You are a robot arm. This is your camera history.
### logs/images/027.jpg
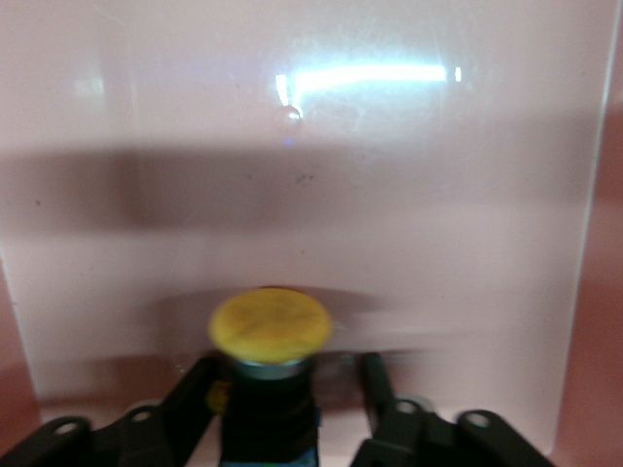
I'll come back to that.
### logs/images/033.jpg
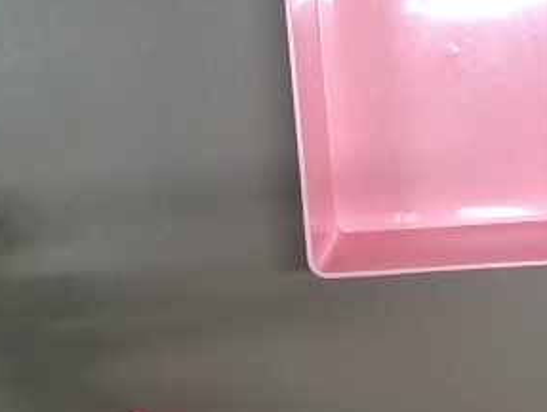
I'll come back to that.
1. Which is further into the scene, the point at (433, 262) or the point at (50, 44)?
point at (50, 44)
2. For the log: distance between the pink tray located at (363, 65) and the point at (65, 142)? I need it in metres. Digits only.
0.270
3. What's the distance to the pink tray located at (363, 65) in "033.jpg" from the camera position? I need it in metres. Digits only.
0.617
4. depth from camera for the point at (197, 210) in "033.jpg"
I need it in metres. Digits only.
0.674
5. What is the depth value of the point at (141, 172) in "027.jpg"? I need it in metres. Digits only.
0.129
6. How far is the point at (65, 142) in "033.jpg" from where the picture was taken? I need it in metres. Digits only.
0.684
